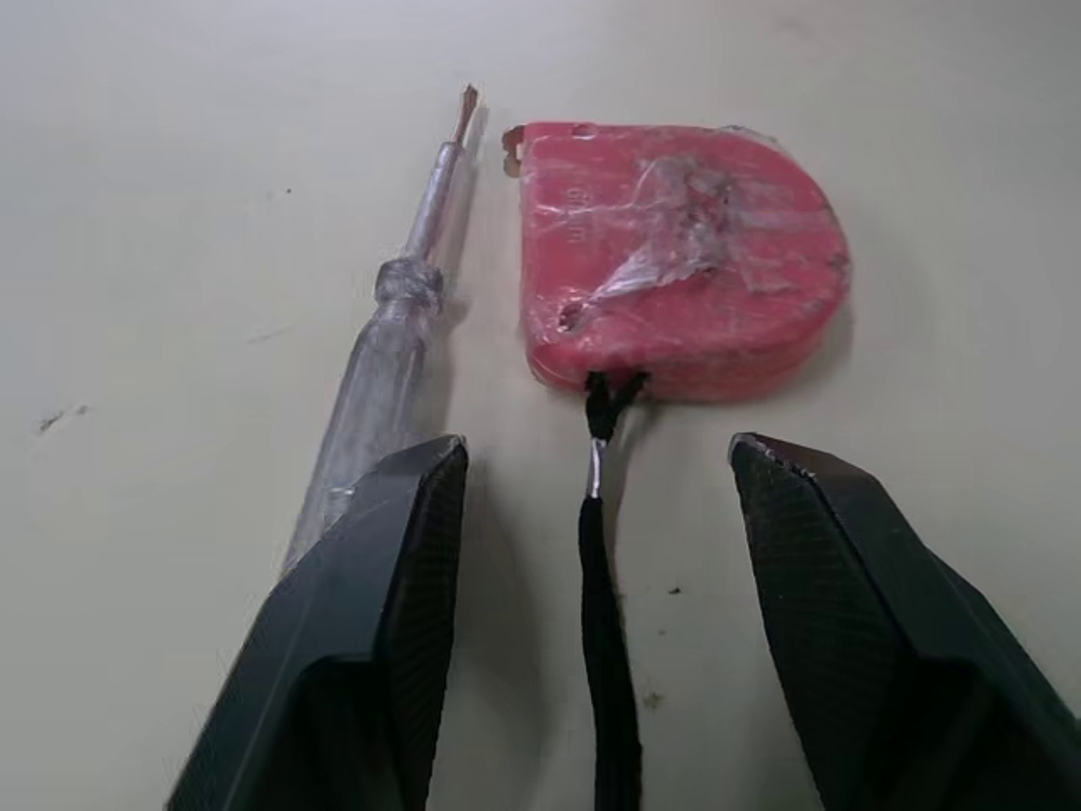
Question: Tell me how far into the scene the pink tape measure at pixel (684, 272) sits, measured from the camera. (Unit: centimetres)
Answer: around 11.2 centimetres

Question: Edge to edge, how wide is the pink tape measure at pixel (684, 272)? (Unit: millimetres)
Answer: around 58 millimetres

